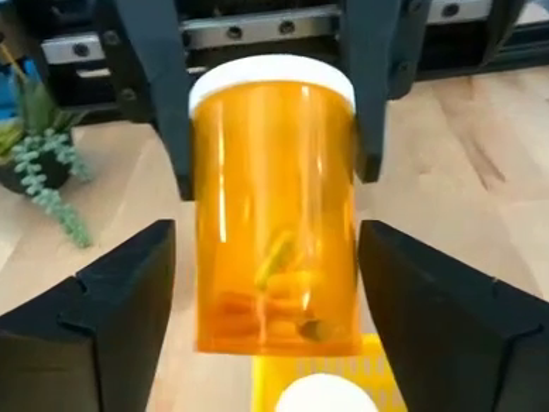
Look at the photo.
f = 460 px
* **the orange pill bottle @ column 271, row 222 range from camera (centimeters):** 10.2
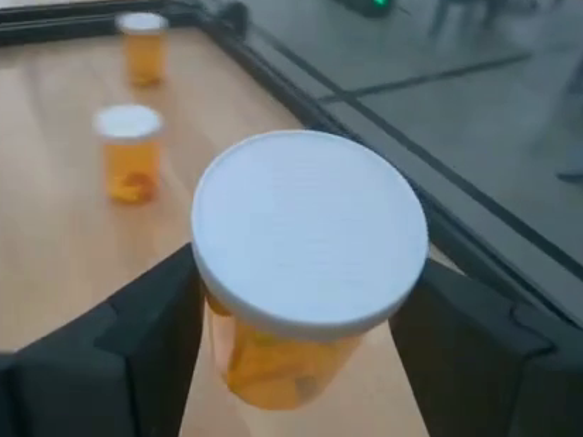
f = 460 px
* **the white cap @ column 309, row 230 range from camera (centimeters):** 8.3
